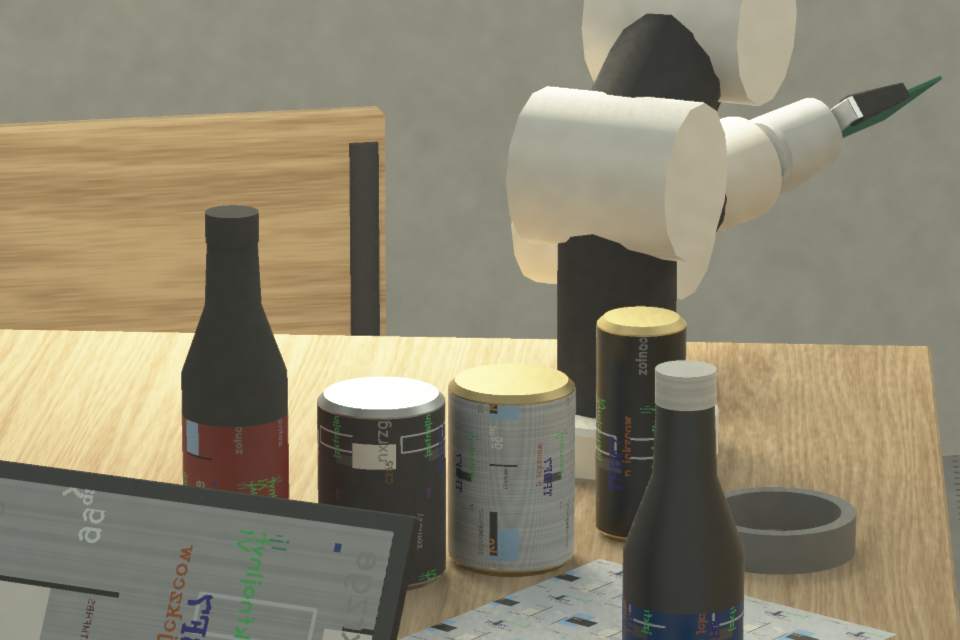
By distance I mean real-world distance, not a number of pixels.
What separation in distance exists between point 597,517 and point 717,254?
3.175m

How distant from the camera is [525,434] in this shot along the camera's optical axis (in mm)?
2544

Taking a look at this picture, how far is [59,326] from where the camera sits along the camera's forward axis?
410.4 centimetres

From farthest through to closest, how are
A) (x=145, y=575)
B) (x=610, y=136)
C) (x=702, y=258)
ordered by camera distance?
1. (x=702, y=258)
2. (x=610, y=136)
3. (x=145, y=575)

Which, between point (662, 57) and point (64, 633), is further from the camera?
point (662, 57)

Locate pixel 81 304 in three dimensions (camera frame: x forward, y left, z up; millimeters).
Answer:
(4103, 369, 14)

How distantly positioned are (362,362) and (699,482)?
87.3cm

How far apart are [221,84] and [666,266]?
2.900m

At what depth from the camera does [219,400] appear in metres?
2.459

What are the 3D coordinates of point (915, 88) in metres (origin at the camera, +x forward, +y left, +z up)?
(3.116, -0.307, 0.163)

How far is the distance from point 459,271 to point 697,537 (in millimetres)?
3583

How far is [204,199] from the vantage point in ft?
13.459

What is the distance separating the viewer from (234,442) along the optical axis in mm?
2465

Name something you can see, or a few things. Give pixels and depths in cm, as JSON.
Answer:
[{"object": "can", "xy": [629, 407], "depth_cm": 260.3}]

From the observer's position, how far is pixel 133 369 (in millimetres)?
2991

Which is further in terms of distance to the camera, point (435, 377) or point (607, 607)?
point (435, 377)

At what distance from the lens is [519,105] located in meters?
5.688

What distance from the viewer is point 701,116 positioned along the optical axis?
272.4 centimetres
